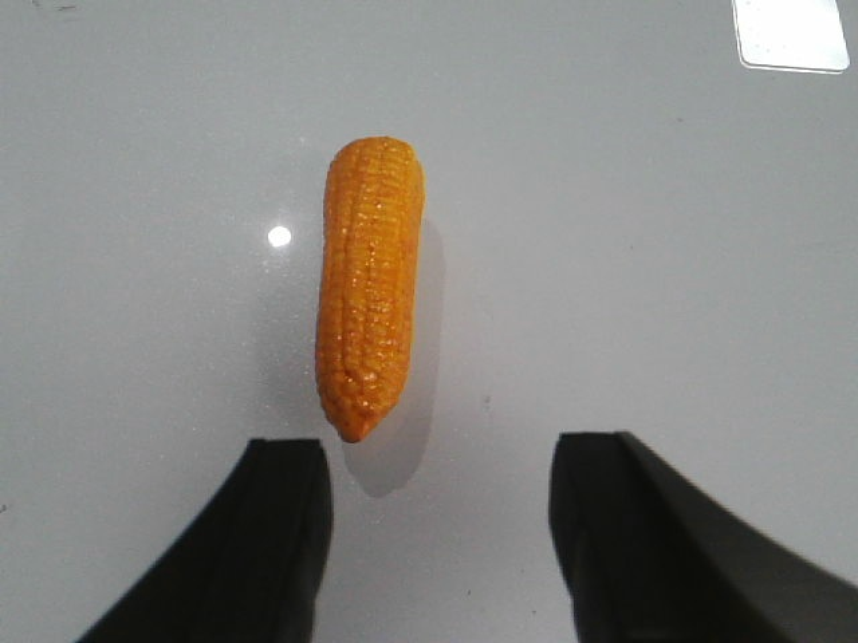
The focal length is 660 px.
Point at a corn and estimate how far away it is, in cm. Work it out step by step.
Pixel: (373, 190)
Edge pixels: (360, 439), (378, 137)
Apparent span = sqrt((378 - 360)^2 + (439 - 137)^2) = 303 px
Real span ≈ 13.2 cm
Distance = focal length * real span / apparent span = 660 * 13.2 / 303 = 28.8 cm
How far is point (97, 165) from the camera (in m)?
0.337
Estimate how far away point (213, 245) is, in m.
0.318
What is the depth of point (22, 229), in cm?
32.1
